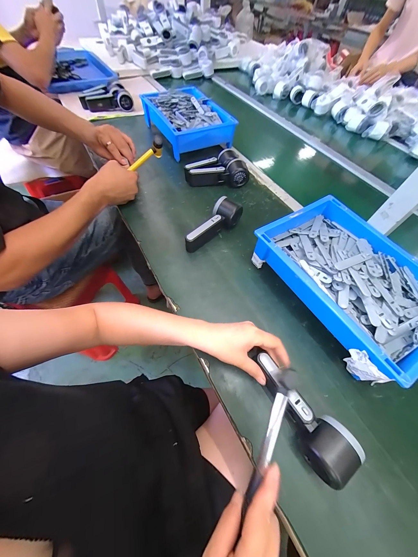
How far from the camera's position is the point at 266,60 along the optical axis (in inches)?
43.97

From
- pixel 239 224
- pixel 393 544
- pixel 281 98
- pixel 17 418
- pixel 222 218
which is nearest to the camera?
pixel 17 418

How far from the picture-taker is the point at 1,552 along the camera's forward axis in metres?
0.123

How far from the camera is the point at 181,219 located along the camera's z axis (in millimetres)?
508

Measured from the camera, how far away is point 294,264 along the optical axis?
0.347 meters

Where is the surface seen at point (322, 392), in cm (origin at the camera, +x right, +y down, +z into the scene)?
(18.0, 18.1, 31.8)

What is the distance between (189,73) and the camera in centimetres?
103.9

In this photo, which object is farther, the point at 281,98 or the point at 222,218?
the point at 281,98

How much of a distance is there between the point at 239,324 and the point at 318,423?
0.162 meters

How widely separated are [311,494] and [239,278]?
329mm

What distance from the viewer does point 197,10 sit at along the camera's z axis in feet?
3.686

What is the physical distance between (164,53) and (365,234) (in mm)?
1264

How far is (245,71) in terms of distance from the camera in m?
1.112

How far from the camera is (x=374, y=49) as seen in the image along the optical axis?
3.558 feet

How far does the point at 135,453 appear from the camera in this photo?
0.238m

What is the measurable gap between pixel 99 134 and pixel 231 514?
2.396 feet

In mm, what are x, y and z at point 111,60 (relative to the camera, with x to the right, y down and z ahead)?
(-506, -1137, 1051)

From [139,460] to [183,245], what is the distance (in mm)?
362

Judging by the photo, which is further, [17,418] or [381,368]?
[381,368]

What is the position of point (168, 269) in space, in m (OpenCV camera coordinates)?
(-0.085, -0.019, 0.424)

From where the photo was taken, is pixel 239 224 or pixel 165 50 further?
pixel 165 50

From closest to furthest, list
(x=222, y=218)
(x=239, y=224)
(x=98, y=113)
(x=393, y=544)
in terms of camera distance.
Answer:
(x=393, y=544), (x=222, y=218), (x=239, y=224), (x=98, y=113)

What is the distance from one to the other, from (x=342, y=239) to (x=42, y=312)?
528mm
